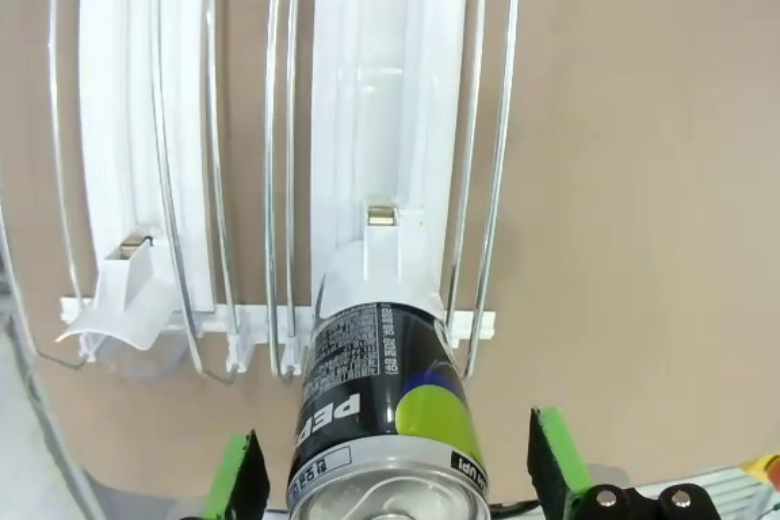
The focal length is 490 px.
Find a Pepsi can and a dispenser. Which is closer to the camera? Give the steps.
Pepsi can: pixel (379, 405), depth ~ 12.8 cm
Dispenser: pixel (386, 109), depth ~ 20.7 cm
Compare the depths: 12.8 < 20.7
Answer: Pepsi can
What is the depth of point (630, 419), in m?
0.306
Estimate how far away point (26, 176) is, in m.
0.214
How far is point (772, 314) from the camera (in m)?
0.274
